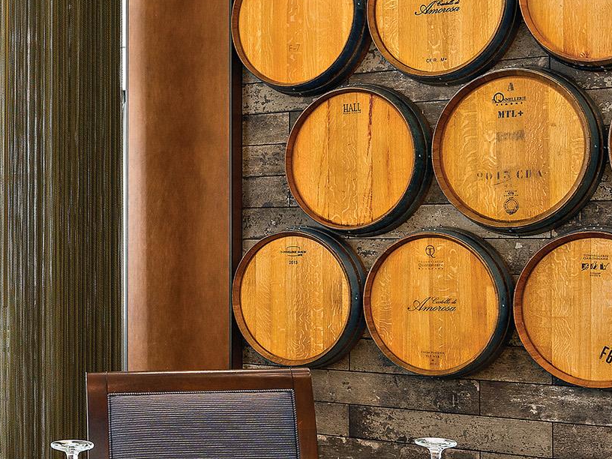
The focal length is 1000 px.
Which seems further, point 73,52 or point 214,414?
point 73,52

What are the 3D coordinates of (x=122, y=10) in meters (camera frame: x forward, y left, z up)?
(3.94, 0.73, 0.87)

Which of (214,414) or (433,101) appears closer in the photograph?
(214,414)

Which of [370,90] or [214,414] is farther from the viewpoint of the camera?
[370,90]

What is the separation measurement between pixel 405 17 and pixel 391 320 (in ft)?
3.25

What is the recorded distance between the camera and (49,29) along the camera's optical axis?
10.9ft

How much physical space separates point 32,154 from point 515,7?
1.62 metres

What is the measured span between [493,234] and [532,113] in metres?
0.39

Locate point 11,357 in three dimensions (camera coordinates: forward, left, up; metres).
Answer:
(3.25, 0.99, -0.43)

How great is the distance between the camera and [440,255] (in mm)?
3284

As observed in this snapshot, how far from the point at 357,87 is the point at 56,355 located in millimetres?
1365

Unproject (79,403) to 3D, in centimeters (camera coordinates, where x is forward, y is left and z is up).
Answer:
(334, 78, -60)

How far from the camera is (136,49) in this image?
380 centimetres

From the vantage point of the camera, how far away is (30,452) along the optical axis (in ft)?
10.6

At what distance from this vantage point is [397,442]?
3.39 m

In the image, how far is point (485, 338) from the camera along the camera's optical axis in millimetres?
3210

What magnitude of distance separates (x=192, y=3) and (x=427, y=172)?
3.62 ft

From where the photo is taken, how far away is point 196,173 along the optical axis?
3684mm

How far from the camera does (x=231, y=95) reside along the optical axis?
3.64 m

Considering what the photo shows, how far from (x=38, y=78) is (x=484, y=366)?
1.74 m

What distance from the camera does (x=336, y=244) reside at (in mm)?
3450
